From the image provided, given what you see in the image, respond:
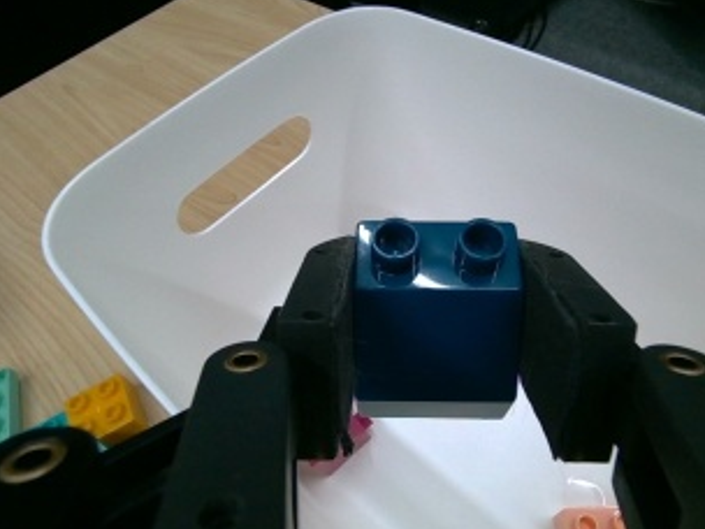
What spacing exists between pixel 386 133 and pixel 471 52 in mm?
76

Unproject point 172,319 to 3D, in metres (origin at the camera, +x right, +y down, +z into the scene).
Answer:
(-0.080, 0.024, 0.233)

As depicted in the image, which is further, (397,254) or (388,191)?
(388,191)

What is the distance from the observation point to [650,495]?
63 mm

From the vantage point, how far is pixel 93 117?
0.467 m

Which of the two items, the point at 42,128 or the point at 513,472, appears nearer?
the point at 513,472

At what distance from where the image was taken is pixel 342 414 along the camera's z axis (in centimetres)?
8.0

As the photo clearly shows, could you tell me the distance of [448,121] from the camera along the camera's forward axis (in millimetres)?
253

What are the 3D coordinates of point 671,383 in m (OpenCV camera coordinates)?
(0.042, 0.016, 0.062)

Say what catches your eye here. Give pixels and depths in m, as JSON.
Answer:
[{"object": "peach brick", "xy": [585, 520], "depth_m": 0.205}, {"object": "slot handle", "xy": [246, 177], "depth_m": 0.396}, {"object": "blue brick", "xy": [437, 309], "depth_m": 0.094}]

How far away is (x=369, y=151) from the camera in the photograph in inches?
11.49

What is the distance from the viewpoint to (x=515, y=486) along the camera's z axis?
0.784 feet

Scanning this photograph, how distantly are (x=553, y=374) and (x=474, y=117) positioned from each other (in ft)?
0.603

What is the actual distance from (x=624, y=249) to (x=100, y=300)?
0.217 m

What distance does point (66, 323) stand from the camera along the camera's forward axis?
33.9cm

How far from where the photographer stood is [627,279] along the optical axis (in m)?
0.233

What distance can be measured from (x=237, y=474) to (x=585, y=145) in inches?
7.93

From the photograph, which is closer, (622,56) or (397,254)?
(397,254)
